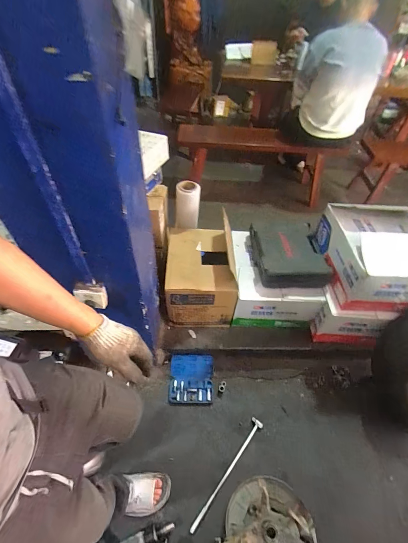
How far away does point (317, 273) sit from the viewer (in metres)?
1.32

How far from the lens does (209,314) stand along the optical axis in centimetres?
134.8

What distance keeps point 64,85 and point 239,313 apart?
3.645 ft

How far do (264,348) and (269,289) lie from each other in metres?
0.33

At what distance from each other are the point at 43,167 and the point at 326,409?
1.55 metres

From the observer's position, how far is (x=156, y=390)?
1.37 meters

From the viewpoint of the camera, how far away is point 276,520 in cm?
97.6

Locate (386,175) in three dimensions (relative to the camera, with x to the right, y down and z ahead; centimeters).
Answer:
(144.6, -76.4, 220.6)

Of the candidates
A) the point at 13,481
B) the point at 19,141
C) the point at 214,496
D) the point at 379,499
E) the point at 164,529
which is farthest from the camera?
the point at 379,499

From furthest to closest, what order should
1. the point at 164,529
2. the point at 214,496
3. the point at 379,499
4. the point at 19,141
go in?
the point at 379,499
the point at 214,496
the point at 164,529
the point at 19,141

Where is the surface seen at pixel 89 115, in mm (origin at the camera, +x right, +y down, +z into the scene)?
(-217, -295, 525)

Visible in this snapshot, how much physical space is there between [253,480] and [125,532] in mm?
510

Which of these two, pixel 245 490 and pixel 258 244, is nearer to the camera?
pixel 245 490

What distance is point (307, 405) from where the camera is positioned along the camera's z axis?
54.74 inches

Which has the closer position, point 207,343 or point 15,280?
point 15,280

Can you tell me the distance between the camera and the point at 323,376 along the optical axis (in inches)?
57.28

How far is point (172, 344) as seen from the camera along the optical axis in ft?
4.56

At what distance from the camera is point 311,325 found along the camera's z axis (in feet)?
4.65

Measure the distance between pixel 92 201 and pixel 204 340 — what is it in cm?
93.9

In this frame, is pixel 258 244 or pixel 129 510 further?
pixel 258 244

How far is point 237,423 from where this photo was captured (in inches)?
51.11

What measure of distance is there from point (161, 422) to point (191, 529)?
399mm

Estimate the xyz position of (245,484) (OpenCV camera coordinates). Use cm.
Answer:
(16.0, 81.9, 106.5)
